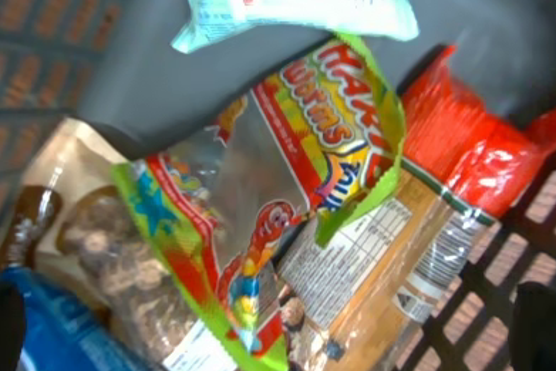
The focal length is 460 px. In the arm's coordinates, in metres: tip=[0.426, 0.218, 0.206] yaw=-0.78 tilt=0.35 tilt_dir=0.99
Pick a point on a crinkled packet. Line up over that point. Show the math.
Crinkled packet: pixel (289, 164)
Spot straight below the gripper: (276, 186)
Error right in the image ≈ 0.006 m
Error up in the image ≈ 0.010 m
Image right, in the arm's axes = (cos(yaw), sin(yaw)) = (cos(-0.78), sin(-0.78)) = (0.711, -0.703)
Image up, in the arm's axes = (-sin(yaw), cos(yaw)) = (0.703, 0.711)
Move = error right × image right + error up × image up = 0.006 × (0.711, -0.703) + 0.010 × (0.703, 0.711) = (0.011, 0.003) m
Goal = tip + move = (0.426, 0.218) + (0.011, 0.003) = (0.437, 0.221) m
Distance to move = √(0.011² + 0.003²) = 0.011 m
Already lined up (within 0.02 m)? 0.011 < 0.02, so yes
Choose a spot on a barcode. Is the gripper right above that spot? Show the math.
Barcode: pixel (444, 260)
Spot straight below the gripper: (276, 186)
Error right in the image ≈ 0.083 m
Error up in the image ≈ -0.037 m
Image right, in the arm's axes = (cos(yaw), sin(yaw)) = (cos(-0.78), sin(-0.78)) = (0.711, -0.703)
Image up, in the arm's axes = (-sin(yaw), cos(yaw)) = (0.703, 0.711)
Move = error right × image right + error up × image up = 0.083 × (0.711, -0.703) + (-0.037) × (0.703, 0.711) = (0.033, -0.085) m
Goal = tip + move = (0.426, 0.218) + (0.033, -0.085) = (0.459, 0.133) m
Distance to move = √(0.033² + (-0.085)²) = 0.091 m
Lined up (within 0.02 m)? 0.091 ≥ 0.02, so no
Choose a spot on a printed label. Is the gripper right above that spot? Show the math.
Printed label: pixel (199, 363)
Spot straight below the gripper: (276, 186)
Error right in the image ≈ -0.041 m
Error up in the image ≈ -0.104 m
Image right, in the arm's axes = (cos(yaw), sin(yaw)) = (cos(-0.78), sin(-0.78)) = (0.711, -0.703)
Image up, in the arm's axes = (-sin(yaw), cos(yaw)) = (0.703, 0.711)
Move = error right × image right + error up × image up = -0.041 × (0.711, -0.703) + (-0.104) × (0.703, 0.711) = (-0.102, -0.045) m
Goal = tip + move = (0.426, 0.218) + (-0.102, -0.045) = (0.324, 0.173) m
Distance to move = √((-0.102)² + (-0.045)²) = 0.111 m
Lined up (within 0.02 m)? 0.111 ≥ 0.02, so no
